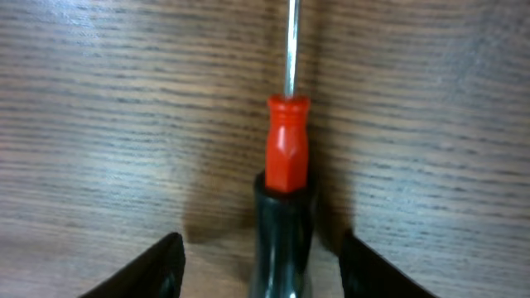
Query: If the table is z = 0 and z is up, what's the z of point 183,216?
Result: 0.0 cm
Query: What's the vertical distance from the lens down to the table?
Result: 7.3 cm
